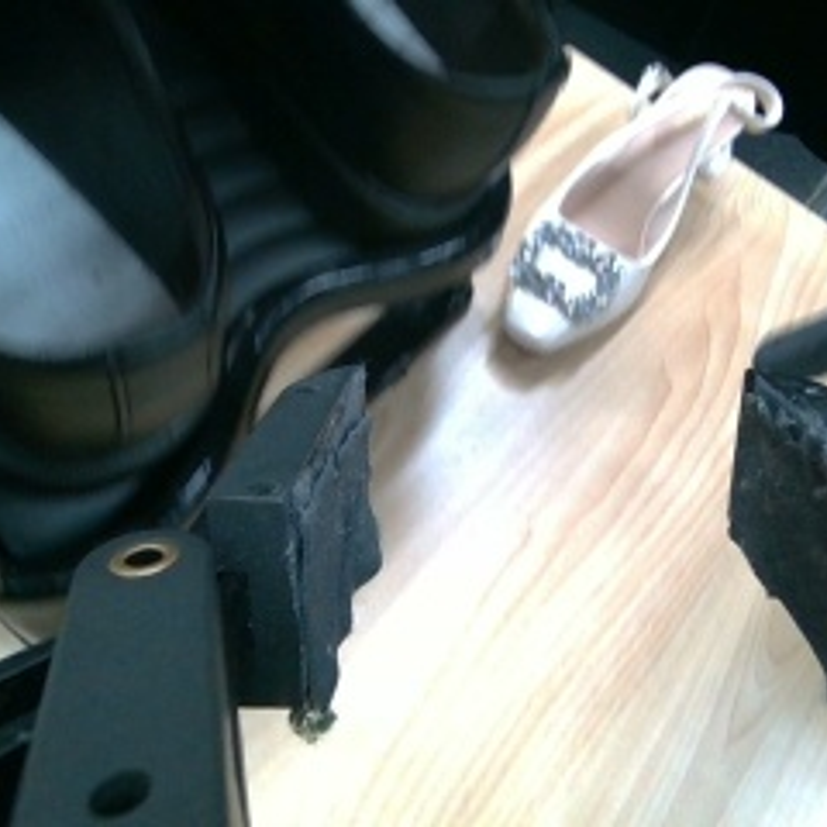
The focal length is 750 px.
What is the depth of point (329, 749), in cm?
29.9
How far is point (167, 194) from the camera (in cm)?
23.0
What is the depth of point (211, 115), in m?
0.28
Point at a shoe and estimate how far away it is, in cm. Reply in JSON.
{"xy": [573, 284], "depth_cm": 39.4}
